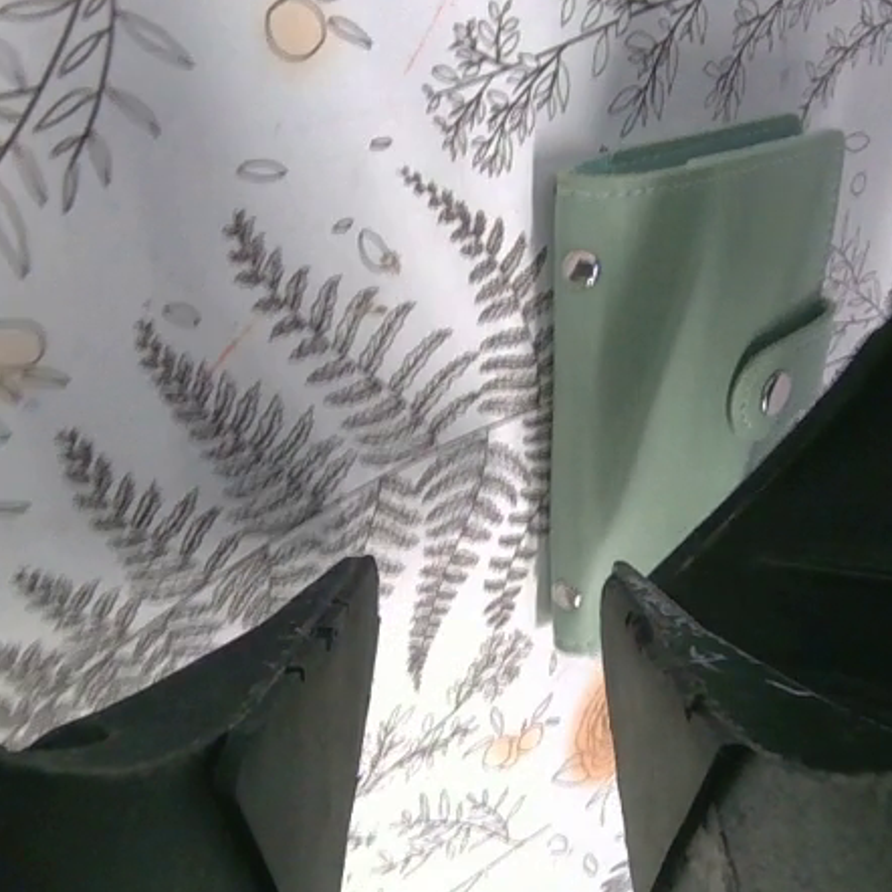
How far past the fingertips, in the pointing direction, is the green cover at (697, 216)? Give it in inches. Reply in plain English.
For the fingertips to be even with the green cover at (697, 216), the arm must advance 2.1 in.
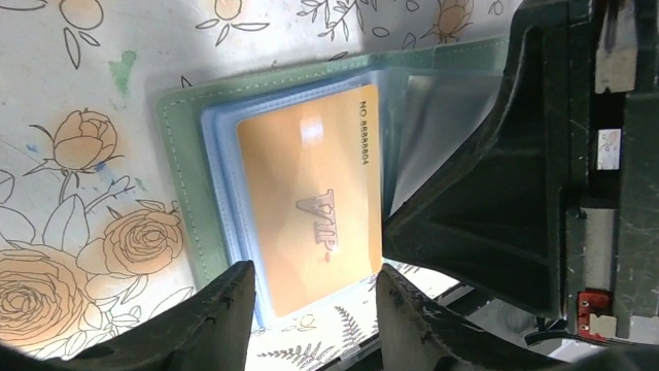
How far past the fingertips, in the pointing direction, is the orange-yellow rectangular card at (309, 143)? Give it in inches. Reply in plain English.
For the fingertips to be even with the orange-yellow rectangular card at (309, 143), the arm must advance 1.4 in.
